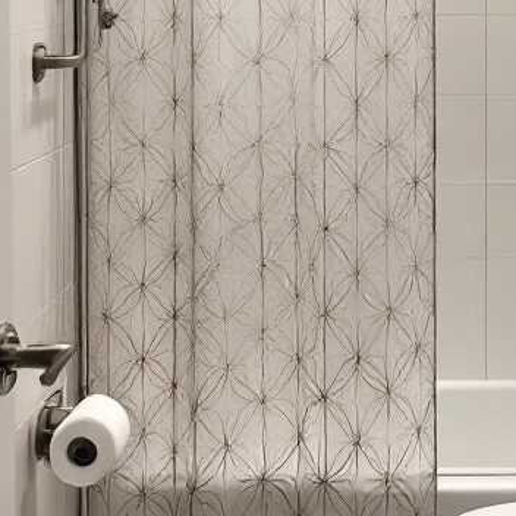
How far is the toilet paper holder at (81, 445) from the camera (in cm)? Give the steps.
Edge pixels: (54, 392), (87, 466)
Actual span ≈ 9.7 cm
Span in pixels = sqrt((87 - 54)^2 + (466 - 392)^2) = 81 px
Focal length ≈ 1310 px
Depth = focal length * actual span / span in pixels = 1310 * 9.7 / 81 = 156.9 cm
